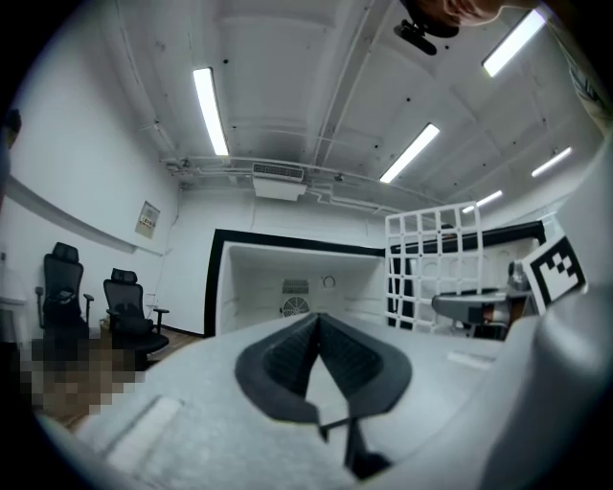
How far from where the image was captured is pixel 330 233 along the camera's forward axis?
2931 mm

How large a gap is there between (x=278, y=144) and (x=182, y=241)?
8.279 ft

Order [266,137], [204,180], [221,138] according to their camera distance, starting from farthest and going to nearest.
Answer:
[204,180], [266,137], [221,138]

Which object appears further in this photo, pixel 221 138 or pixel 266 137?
pixel 266 137

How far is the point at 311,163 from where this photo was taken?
2403 millimetres

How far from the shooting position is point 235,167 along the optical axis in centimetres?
232.9

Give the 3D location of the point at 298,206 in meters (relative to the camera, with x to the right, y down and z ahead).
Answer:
(-0.255, -0.778, 2.922)

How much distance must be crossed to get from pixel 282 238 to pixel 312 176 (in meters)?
2.70

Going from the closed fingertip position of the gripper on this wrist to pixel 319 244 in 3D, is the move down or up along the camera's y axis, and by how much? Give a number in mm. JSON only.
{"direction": "up", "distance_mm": 52}

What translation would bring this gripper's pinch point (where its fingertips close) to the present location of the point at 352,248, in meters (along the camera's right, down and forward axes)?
(0.091, -0.043, 0.221)

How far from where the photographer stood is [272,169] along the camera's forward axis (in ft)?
7.04

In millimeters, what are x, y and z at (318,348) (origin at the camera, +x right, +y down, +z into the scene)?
(6, 84, 100)

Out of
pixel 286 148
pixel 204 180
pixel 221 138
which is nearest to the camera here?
pixel 221 138

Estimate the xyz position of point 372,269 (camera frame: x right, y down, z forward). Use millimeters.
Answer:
(170, 71, 380)

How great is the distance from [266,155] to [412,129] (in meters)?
2.67

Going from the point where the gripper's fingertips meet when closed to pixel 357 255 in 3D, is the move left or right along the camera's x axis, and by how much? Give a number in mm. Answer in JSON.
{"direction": "right", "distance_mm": 103}

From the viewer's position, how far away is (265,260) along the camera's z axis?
0.34 meters

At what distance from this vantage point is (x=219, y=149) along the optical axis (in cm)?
154.3

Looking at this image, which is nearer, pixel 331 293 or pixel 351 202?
pixel 331 293

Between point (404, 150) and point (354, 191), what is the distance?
1463 millimetres

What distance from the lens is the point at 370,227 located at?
3197 millimetres

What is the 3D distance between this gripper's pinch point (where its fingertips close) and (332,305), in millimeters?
417

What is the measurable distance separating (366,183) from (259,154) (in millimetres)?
2261

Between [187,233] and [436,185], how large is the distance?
6.01 m

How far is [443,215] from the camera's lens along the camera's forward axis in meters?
3.49

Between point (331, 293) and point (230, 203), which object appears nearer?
point (331, 293)

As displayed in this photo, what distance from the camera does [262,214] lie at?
2.72 m
